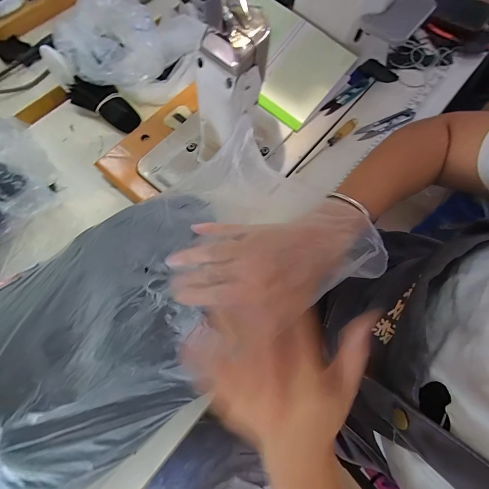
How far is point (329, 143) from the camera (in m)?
0.418
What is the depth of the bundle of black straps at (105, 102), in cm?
45.7
